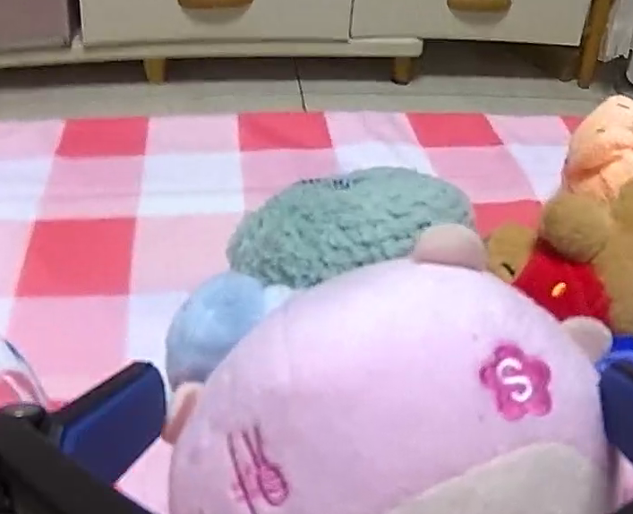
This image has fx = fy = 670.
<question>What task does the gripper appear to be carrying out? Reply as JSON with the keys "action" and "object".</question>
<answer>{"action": "grasping", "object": "plush toy"}</answer>
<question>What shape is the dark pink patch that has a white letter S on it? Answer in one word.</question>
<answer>Flower</answer>
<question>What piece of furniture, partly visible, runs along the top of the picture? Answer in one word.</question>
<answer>Cabinet</answer>
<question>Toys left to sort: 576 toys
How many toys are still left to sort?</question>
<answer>There are 576 toys left to sort.</answer>
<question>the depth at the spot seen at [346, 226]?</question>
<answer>I'd estimate 23.8 cm.</answer>
